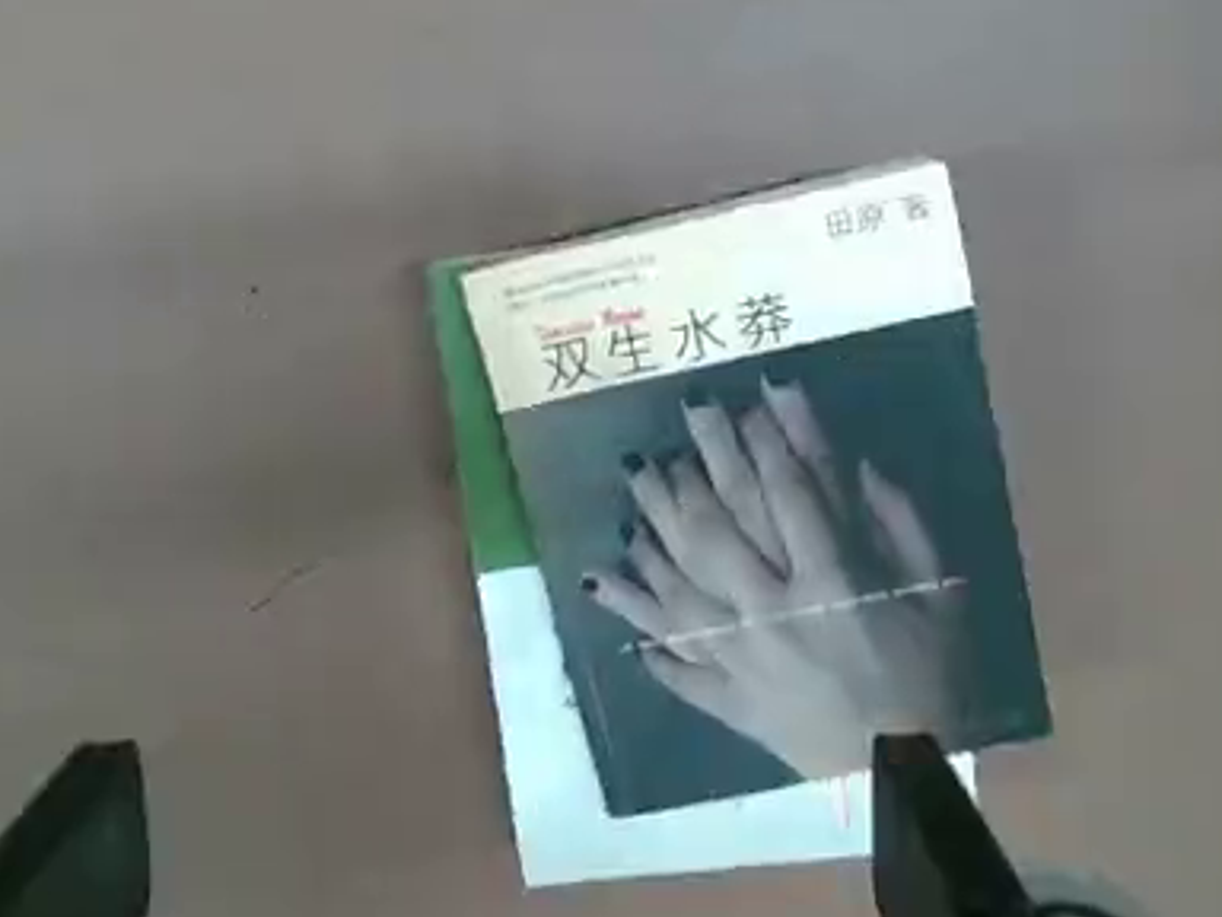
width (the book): 7.5 inches
